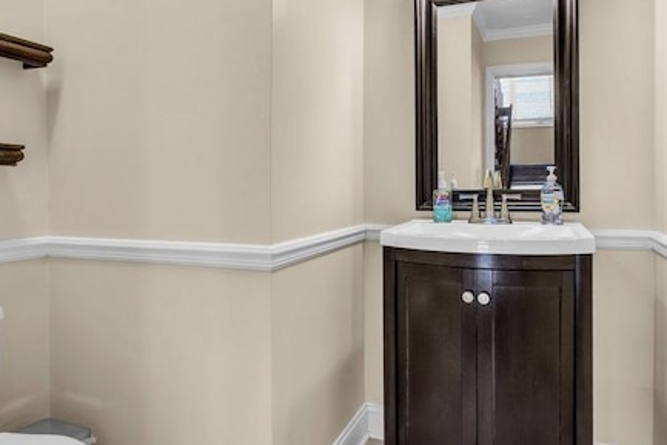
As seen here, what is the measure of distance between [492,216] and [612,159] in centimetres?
51

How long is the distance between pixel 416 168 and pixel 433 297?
0.68 m

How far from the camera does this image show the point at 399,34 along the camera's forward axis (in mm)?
1912

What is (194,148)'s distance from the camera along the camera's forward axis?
1.48m

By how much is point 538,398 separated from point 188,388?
1123 millimetres

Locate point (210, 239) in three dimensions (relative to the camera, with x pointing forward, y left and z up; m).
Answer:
(1.48, 0.39, -0.05)

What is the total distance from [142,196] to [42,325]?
688 mm

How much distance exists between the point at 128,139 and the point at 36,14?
0.64m

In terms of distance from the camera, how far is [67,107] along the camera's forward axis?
1723 mm

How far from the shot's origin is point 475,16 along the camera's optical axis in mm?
1767

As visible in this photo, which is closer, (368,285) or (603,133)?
(603,133)

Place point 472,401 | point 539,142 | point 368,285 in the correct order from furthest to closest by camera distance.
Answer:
point 368,285 → point 539,142 → point 472,401

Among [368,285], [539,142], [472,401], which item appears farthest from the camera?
[368,285]

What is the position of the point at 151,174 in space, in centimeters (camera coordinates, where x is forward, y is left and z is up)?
(157, 62, 17)

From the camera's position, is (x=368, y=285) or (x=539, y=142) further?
(x=368, y=285)

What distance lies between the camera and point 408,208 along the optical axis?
197 centimetres

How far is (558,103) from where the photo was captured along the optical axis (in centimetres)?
166

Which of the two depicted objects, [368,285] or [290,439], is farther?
[368,285]

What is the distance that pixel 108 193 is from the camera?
1671 millimetres

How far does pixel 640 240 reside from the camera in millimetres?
1589

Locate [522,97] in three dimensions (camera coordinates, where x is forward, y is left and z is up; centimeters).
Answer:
(173, -80, 52)

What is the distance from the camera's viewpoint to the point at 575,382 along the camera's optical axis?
51.0 inches

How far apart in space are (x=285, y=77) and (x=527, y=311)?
1.06m
